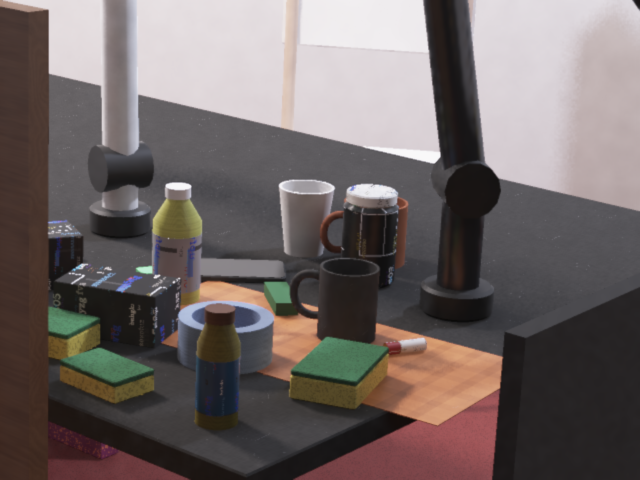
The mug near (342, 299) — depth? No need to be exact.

189 centimetres

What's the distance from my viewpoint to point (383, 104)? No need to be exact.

493 centimetres

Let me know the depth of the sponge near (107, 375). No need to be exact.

172 centimetres

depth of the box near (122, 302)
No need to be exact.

187 centimetres

